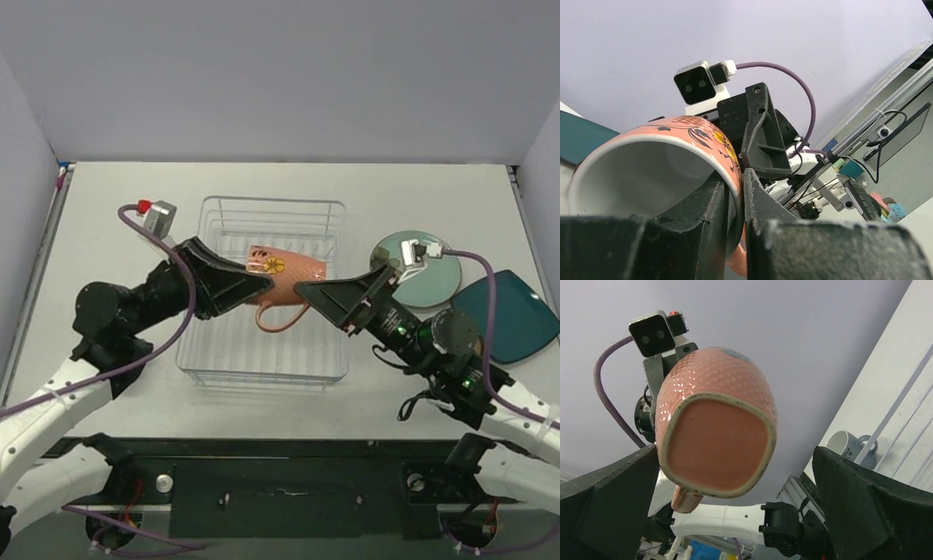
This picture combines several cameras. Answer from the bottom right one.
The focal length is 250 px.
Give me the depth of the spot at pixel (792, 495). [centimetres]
74.3
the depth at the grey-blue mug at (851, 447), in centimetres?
49.3
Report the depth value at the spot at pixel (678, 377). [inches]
5.0
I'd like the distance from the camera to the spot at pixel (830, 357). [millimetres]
753
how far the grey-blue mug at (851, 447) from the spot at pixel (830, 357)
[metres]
0.356
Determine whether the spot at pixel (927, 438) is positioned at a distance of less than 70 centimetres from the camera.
Yep
